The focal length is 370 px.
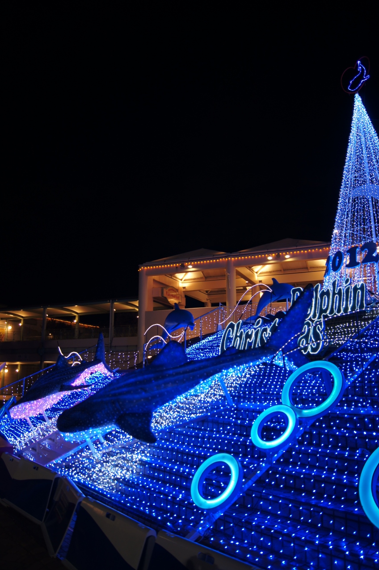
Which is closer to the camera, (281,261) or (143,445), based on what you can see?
(143,445)

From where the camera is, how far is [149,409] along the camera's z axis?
482cm

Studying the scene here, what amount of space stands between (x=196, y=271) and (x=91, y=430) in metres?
15.1

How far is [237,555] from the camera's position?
12.9 feet

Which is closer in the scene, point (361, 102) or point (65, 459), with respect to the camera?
point (65, 459)

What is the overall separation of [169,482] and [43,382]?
449 centimetres

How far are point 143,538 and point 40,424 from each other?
7.64 m

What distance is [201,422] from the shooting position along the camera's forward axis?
23.2 ft

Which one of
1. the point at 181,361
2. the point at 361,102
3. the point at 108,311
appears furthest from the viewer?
the point at 108,311

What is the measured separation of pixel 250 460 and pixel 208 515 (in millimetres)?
1063

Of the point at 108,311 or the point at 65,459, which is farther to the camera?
the point at 108,311

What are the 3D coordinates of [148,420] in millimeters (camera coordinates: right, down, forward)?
(-520, 1712, 4655)

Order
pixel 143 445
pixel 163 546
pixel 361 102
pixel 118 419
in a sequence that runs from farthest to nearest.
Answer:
pixel 361 102
pixel 143 445
pixel 118 419
pixel 163 546

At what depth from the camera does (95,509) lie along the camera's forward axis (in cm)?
405

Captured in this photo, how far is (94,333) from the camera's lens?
25.2 meters

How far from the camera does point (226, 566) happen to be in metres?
2.78

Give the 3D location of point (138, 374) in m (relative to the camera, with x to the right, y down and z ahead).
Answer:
(-0.75, 1.31, 5.40)

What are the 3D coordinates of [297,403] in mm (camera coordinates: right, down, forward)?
(1953, 2136, 6662)

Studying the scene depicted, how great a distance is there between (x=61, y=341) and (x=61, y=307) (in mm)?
2917

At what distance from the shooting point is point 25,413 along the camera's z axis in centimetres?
865

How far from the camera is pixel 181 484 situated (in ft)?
18.4

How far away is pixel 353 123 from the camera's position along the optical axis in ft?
41.2

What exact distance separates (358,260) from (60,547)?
33.7 ft
